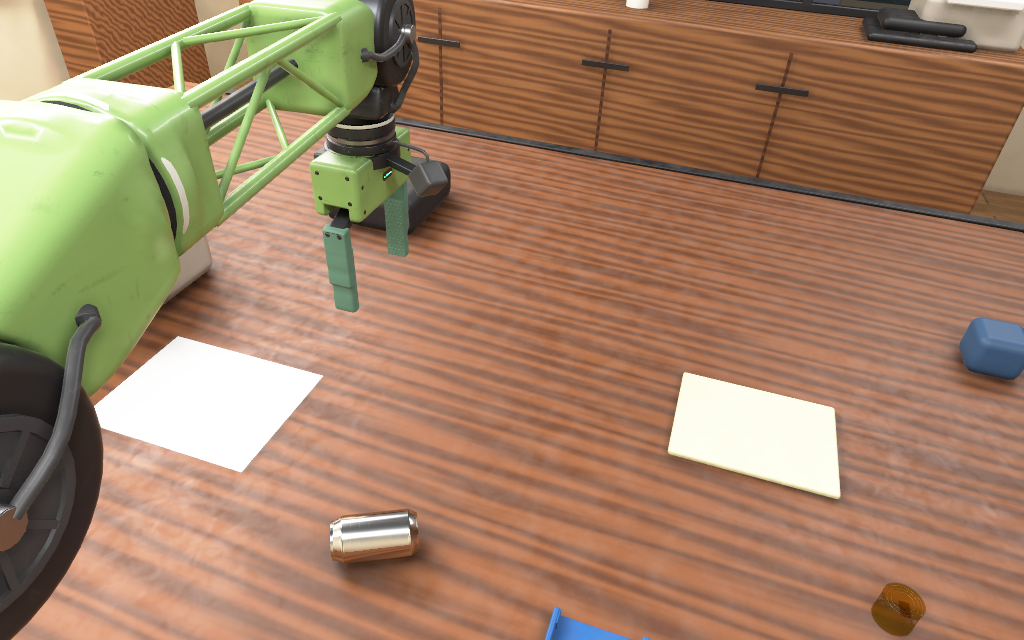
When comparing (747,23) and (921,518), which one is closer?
(921,518)

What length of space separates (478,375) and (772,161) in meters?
2.68

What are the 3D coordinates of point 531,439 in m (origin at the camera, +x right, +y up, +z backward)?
(0.034, -0.208, -1.188)

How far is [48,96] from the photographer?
31.3 centimetres

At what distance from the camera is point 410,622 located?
914 mm

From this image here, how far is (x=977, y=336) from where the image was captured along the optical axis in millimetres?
1365

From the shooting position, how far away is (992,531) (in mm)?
1073

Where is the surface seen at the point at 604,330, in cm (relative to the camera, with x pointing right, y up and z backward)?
(19.6, -2.2, -144.6)

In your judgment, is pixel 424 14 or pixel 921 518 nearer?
pixel 921 518

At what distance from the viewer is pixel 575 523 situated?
1052 mm

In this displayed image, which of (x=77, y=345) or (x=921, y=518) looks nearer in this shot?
(x=77, y=345)

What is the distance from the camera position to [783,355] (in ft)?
4.61

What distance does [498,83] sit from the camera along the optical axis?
144.21 inches

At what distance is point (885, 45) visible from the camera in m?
3.03

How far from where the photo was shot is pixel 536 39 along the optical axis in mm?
3468

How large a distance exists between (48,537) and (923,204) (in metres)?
3.81

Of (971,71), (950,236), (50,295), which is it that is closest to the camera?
(50,295)

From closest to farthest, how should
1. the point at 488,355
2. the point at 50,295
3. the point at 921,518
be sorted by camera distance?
the point at 50,295 < the point at 921,518 < the point at 488,355

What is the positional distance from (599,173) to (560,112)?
5.600 feet

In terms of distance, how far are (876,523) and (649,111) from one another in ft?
9.14

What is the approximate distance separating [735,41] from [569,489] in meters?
2.77

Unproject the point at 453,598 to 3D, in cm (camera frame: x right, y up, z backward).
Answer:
(-8.1, -38.5, -94.4)

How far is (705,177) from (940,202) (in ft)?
6.28
